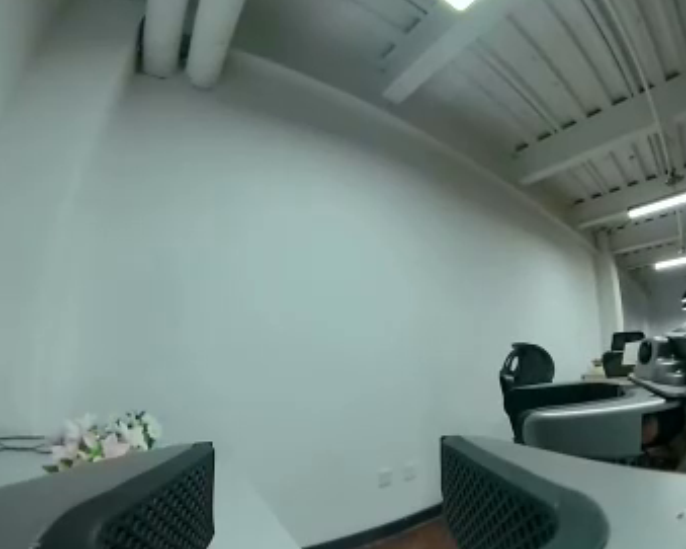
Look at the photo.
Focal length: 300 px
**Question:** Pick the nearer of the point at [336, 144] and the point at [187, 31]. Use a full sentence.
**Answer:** Measured from the camera, the closer of the point at [336, 144] and the point at [187, 31] is the point at [187, 31].

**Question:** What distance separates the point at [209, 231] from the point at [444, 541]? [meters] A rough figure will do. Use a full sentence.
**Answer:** distance from the point at [209, 231] to the point at [444, 541] is roughly 2.1 m

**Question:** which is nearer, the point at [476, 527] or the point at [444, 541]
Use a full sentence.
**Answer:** From the camera's viewpoint, the closer of the point at [476, 527] and the point at [444, 541] is the point at [476, 527].

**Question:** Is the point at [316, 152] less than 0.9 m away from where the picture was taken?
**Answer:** no

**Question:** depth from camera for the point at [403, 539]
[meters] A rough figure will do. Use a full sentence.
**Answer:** The point at [403, 539] appears at a camera distance of 1.4 m.

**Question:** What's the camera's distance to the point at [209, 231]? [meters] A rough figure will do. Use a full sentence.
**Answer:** The distance between the lens and the point at [209, 231] is 1.2 m.

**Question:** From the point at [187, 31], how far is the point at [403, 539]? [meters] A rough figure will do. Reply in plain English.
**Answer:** Straight-line distance, the point at [187, 31] to the point at [403, 539]: 2.9 m.

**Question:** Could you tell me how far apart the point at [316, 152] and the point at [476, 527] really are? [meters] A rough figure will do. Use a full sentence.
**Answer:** A straight line from the point at [316, 152] to the point at [476, 527] would be 1.7 m long.

